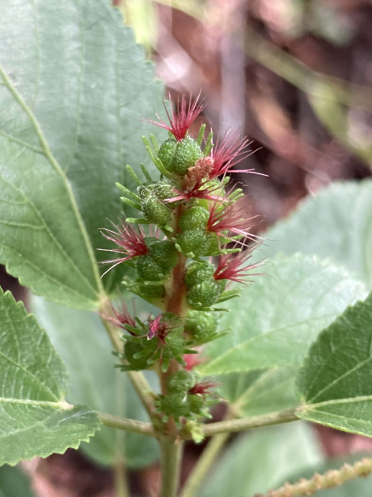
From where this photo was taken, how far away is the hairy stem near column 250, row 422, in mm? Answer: 66 mm
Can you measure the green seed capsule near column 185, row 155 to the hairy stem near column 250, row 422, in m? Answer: 0.026 m
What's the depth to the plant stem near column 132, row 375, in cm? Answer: 6.8 cm
